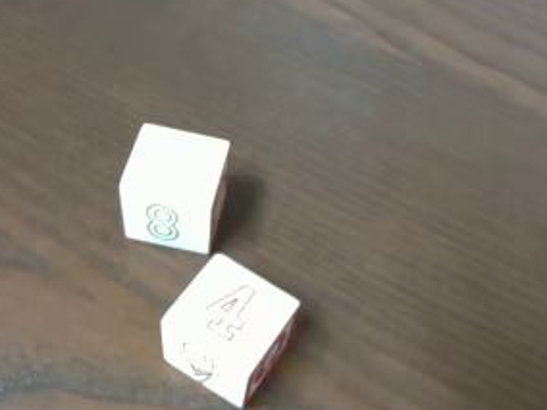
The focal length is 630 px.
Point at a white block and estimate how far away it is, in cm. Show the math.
Pixel: (172, 189)
Edge pixels: (159, 243), (184, 132)
Apparent size = √((184 - 159)² + (243 - 132)²) = 114 px
True size ≈ 3.8 cm
Depth = focal length · true size / apparent size = 630 · 3.8 / 114 = 21.0 cm
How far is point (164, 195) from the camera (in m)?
0.196
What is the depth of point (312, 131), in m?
0.259
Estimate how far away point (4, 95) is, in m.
0.246
